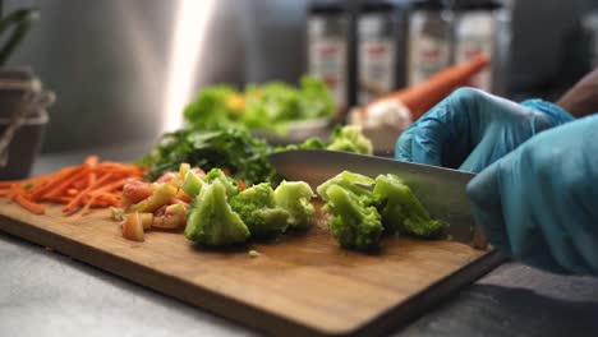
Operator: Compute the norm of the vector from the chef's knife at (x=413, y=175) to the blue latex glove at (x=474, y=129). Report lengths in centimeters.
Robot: 9.2 cm
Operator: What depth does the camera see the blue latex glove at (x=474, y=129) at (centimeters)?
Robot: 84.7 cm
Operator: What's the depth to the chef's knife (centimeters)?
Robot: 78.8 cm
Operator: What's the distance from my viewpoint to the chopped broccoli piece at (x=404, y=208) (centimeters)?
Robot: 78.0 cm
